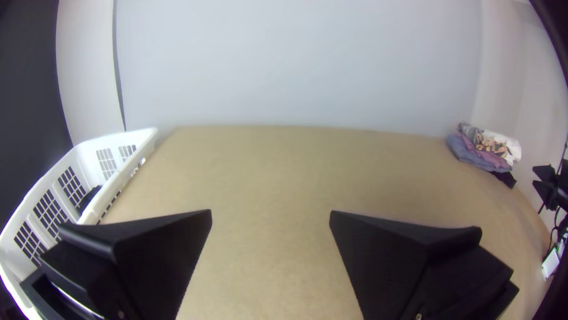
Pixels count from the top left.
Of the spot at <235, 307> and the spot at <297, 166>, the one with the larger depth is the spot at <297, 166>.
As far as I can tell, the spot at <347, 308> is 0.162 m from the camera.
From where the picture was taken, the spot at <287, 89> is about 0.720 m away.
The spot at <286, 216> lies at roughly 0.281 m from the camera.
The camera sees the spot at <339, 48> at a depth of 0.630 m.
The distance between the camera and the spot at <423, 170> comes out to 0.389 m.
Measured point to point, the spot at <423, 170> and the spot at <287, 89> are 0.536 m apart.
